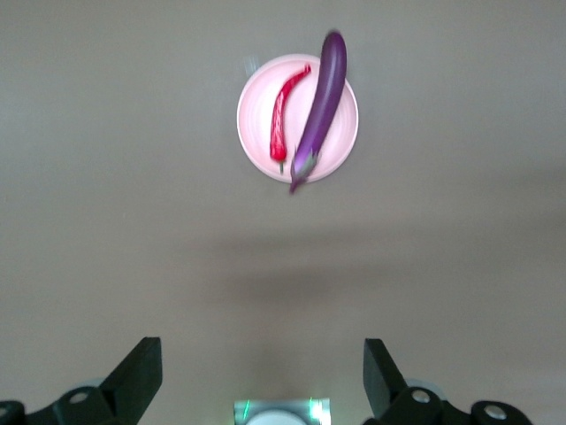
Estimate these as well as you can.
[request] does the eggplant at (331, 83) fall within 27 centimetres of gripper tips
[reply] no
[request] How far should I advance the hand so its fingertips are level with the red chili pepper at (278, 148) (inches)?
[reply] 16.5 inches
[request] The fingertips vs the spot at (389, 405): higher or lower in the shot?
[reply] higher
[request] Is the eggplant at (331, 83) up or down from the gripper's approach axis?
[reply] up
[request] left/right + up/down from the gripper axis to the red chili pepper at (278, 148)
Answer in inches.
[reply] 0.1 inches to the left; 5.5 inches up
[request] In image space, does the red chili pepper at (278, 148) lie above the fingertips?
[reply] yes
